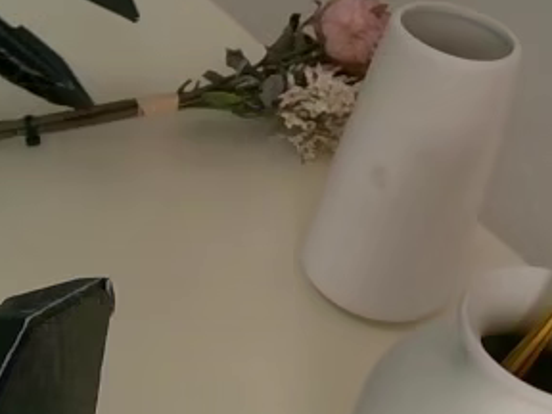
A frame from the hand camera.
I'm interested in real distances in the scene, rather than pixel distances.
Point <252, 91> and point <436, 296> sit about 0.166 m from each other.
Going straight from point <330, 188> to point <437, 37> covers 0.083 m.
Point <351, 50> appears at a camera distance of 0.444 m.
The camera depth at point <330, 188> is 0.355 m.
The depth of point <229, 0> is 0.617 m.
